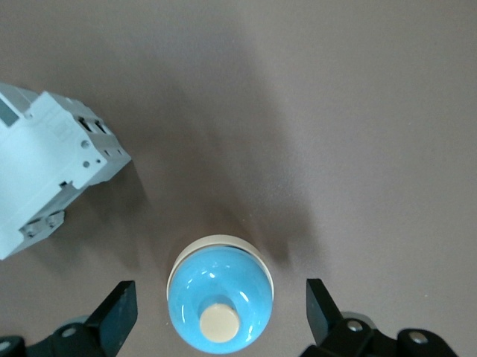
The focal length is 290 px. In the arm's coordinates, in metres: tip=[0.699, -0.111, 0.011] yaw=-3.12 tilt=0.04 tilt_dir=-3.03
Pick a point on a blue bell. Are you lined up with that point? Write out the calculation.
Blue bell: at (219, 296)
Spot straight below the gripper: (221, 284)
Gap right in the picture ≈ 0.000 m
Gap up in the picture ≈ 0.003 m
Picture right, in the arm's axes = (cos(yaw), sin(yaw)) = (cos(-3.12), sin(-3.12)) = (-1.000, -0.022)
Picture up, in the arm's axes = (-sin(yaw), cos(yaw)) = (0.022, -1.000)
Move = gap right × picture right + gap up × picture up = 0.000 × (-1.000, -0.022) + 0.003 × (0.022, -1.000) = (0.000, -0.003) m
New position = tip + move = (0.699, -0.111) + (0.000, -0.003) = (0.699, -0.114) m
Distance to move = √(0.000² + (-0.003)²) = 0.003 m
Lined up (within 0.02 m)? 0.003 < 0.02, so yes
